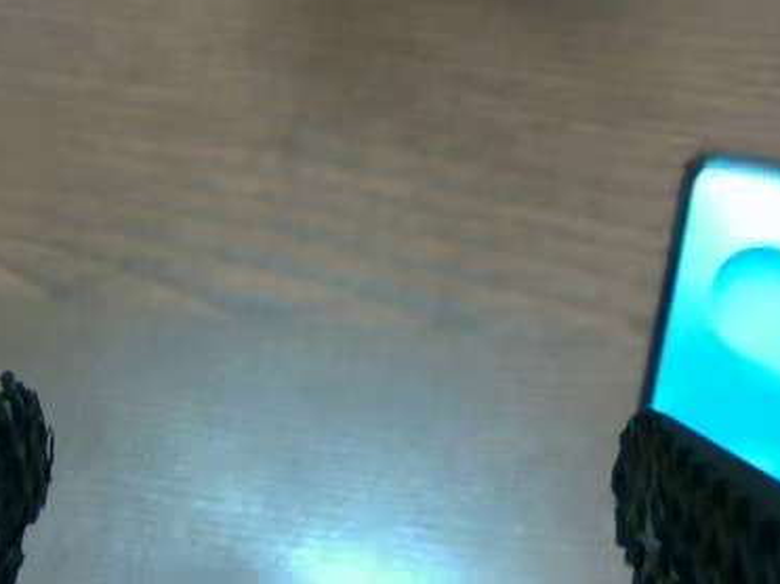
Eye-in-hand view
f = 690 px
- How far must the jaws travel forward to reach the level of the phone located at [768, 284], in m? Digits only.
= 0.159
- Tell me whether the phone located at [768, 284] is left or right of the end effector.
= right
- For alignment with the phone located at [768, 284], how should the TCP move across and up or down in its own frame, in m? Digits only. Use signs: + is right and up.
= (0.174, -0.073)
